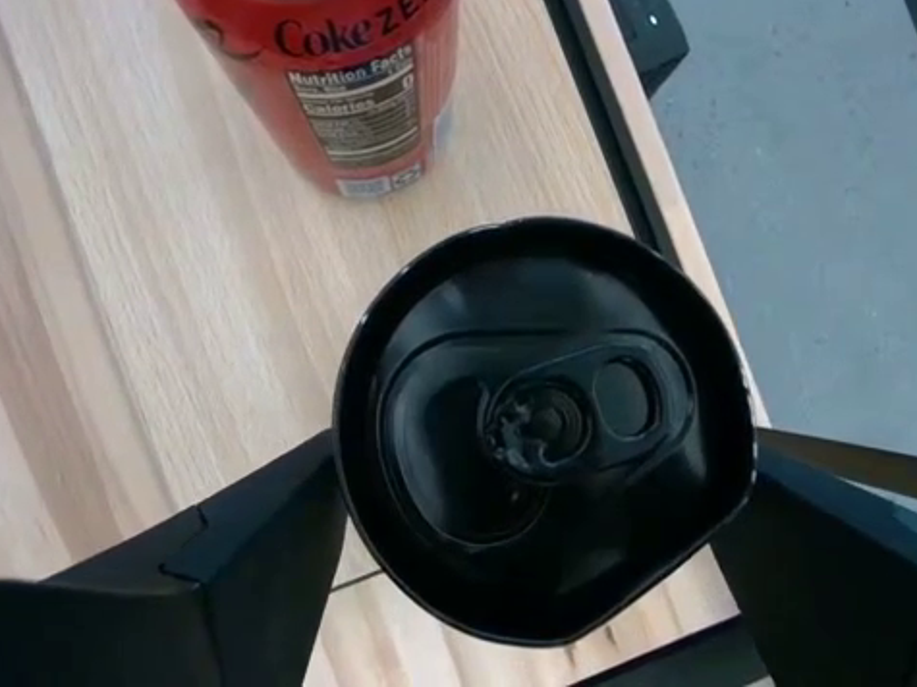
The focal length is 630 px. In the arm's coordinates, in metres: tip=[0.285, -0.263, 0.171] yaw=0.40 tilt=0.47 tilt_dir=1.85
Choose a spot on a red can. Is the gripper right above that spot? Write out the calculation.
Red can: at (340, 58)
Going straight down, the gripper lands at: (530, 449)
Offset right in the picture ≈ -0.036 m
Offset up in the picture ≈ 0.078 m
Picture right, in the arm's axes = (cos(yaw), sin(yaw)) = (cos(0.40), sin(0.40)) = (0.921, 0.389)
Picture up, in the arm's axes = (-sin(yaw), cos(yaw)) = (-0.389, 0.921)
Move = offset right × picture right + offset up × picture up = -0.036 × (0.921, 0.389) + 0.078 × (-0.389, 0.921) = (-0.063, 0.058) m
New position = tip + move = (0.285, -0.263) + (-0.063, 0.058) = (0.222, -0.205) m
Length of the move = √((-0.063)² + 0.058²) = 0.086 m
Lined up (within 0.02 m)? 0.086 ≥ 0.02, so no
